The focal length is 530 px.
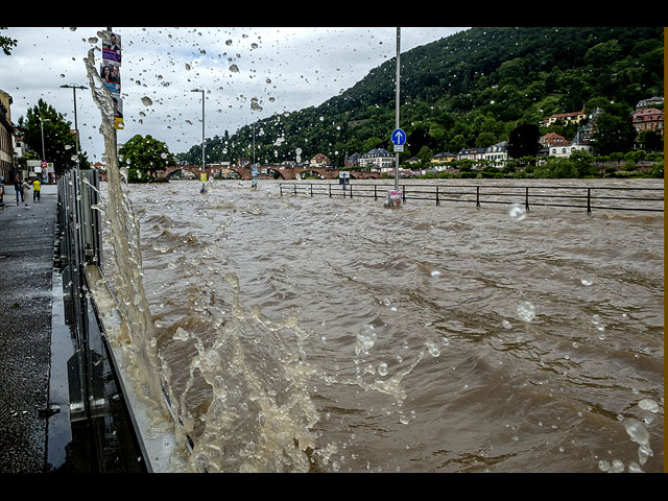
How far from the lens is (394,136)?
26047mm

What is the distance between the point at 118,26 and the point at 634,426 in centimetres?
463

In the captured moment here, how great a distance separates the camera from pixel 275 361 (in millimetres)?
5973

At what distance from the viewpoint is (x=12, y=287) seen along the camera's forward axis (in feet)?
26.3

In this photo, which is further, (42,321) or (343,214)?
(343,214)

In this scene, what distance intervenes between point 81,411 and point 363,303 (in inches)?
223

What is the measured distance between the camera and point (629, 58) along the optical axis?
6812cm

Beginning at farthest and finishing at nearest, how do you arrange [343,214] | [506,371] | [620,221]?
[343,214], [620,221], [506,371]

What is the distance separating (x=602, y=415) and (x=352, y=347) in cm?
285

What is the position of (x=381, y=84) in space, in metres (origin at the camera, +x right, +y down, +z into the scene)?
(4.17, -14.62, 46.41)

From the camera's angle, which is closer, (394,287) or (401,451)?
(401,451)

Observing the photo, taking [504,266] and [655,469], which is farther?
[504,266]

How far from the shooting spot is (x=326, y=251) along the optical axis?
1456 centimetres

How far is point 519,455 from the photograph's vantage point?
3984 mm

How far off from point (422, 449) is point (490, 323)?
3.60 metres

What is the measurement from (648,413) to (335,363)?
119 inches

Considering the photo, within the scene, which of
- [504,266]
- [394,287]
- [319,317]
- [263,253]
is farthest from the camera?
[263,253]

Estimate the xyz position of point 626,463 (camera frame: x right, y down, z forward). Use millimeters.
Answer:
(2179, 1589, 3934)

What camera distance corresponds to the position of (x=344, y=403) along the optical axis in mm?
4938

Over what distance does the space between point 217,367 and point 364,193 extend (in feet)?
140

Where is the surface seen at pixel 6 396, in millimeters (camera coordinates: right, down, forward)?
(-2518, 1120, 4066)

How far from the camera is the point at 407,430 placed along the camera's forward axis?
4.41 meters

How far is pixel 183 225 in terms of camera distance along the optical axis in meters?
21.7
